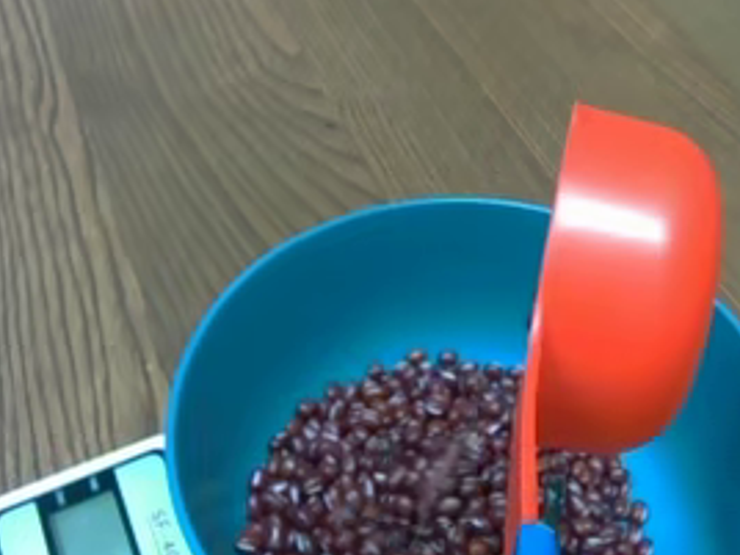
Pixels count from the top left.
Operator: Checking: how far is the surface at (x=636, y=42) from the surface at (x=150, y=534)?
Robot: It comes to 44.0 cm.
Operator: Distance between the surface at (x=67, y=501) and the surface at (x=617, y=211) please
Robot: They're about 23.8 cm apart.
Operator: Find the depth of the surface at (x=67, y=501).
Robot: 31.4 cm, roughly.
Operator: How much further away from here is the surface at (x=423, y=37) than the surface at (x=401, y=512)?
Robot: Roughly 29.4 cm.
